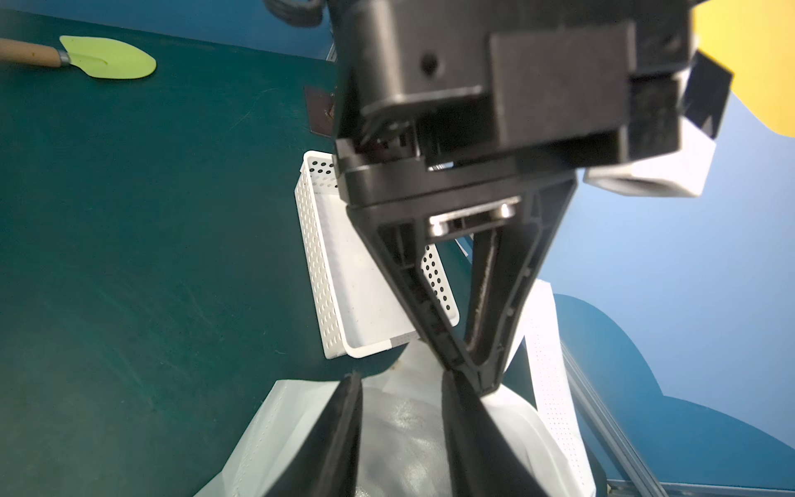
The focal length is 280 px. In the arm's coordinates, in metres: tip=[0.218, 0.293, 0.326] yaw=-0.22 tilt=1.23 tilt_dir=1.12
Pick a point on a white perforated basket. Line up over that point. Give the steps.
White perforated basket: pixel (362, 319)
Where the gripper would land: (240, 454)
Gap right in the image ≈ 0.129 m
Gap up in the image ≈ 0.175 m
Image right, in the arm's axes = (cos(yaw), sin(yaw)) = (cos(-0.22), sin(-0.22)) = (0.976, -0.218)
Image up, in the arm's axes = (-sin(yaw), cos(yaw)) = (0.218, 0.976)
Move = gap right * image right + gap up * image up = 0.129 * (0.976, -0.218) + 0.175 * (0.218, 0.976) = (0.164, 0.143) m
Target = tip + move = (0.218, 0.293) + (0.164, 0.143) = (0.382, 0.436) m
Distance to move = sqrt(0.164^2 + 0.143^2) = 0.218 m
Already lined up (within 0.02 m)? 0.218 >= 0.02, so no
